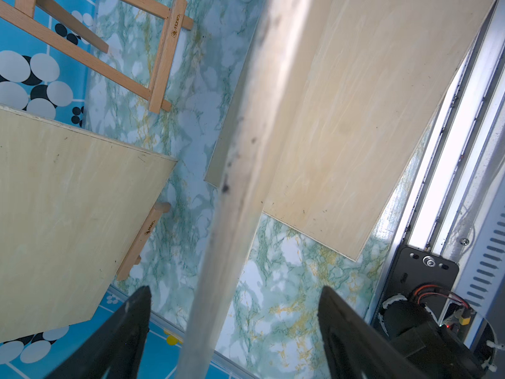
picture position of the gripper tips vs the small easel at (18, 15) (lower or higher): lower
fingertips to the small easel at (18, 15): 41 centimetres
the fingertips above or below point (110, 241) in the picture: below
